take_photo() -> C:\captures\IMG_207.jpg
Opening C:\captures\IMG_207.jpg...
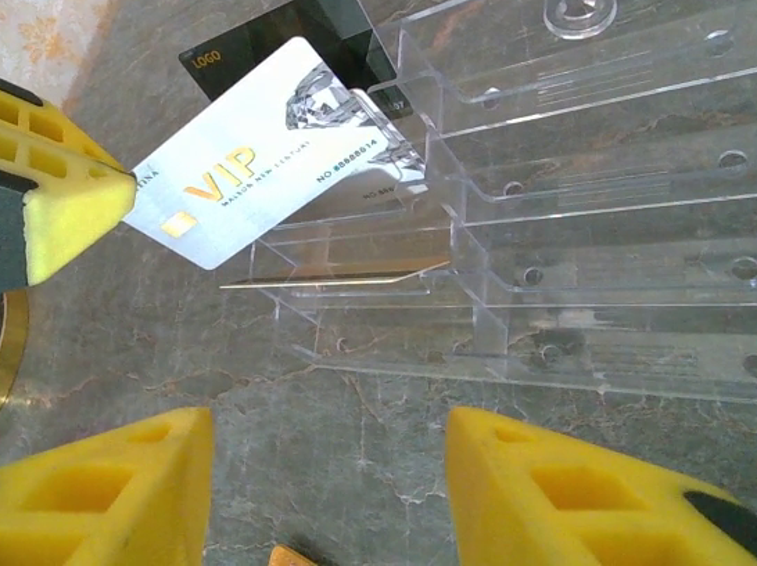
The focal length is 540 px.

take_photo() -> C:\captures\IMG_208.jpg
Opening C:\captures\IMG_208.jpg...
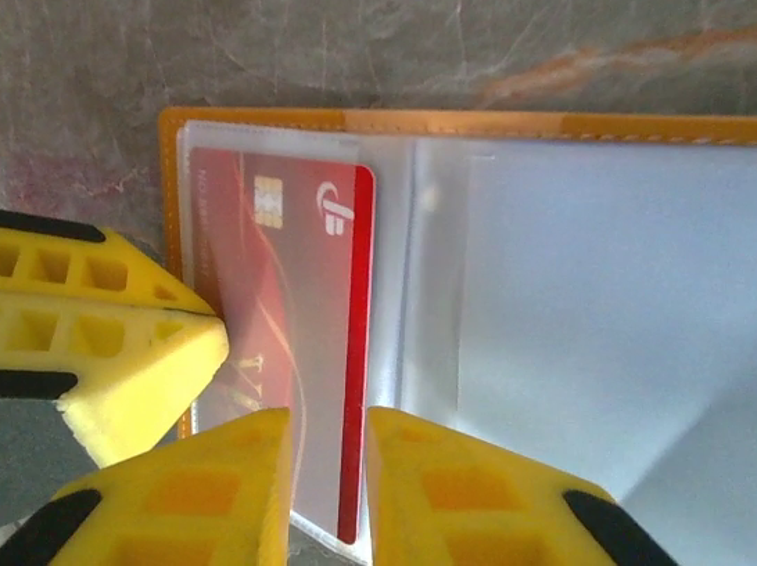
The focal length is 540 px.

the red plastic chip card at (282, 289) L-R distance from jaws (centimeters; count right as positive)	-1.1
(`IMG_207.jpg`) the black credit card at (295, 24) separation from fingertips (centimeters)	14.1
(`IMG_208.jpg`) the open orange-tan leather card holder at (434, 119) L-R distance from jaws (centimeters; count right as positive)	2.0
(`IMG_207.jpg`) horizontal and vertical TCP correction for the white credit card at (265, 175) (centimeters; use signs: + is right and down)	-2.2, -0.8
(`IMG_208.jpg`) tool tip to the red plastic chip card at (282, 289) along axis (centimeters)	3.5
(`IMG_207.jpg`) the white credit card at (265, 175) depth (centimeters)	18.6
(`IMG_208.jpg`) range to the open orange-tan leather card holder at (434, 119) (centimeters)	10.5
